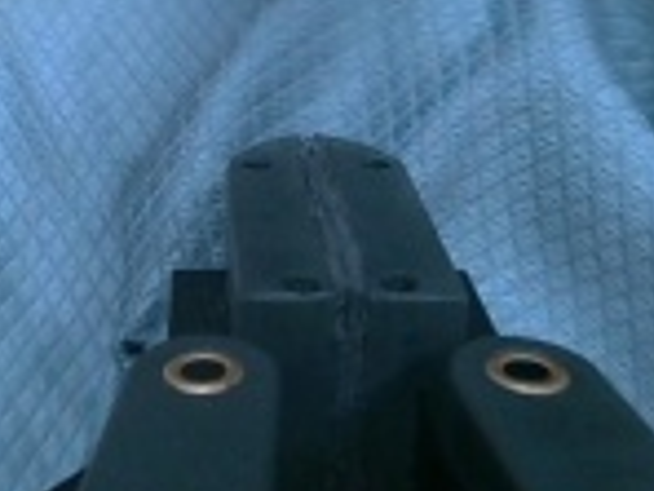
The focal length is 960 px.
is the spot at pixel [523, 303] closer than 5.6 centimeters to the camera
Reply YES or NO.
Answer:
NO.
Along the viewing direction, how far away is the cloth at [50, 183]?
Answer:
About 11.5 centimeters.
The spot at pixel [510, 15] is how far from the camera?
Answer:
About 11.8 centimeters.
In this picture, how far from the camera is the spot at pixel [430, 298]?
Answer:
About 7.8 centimeters.
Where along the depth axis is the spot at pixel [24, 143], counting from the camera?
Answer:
About 11.8 centimeters.
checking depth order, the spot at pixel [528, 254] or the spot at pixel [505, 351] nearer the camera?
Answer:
The spot at pixel [505, 351].
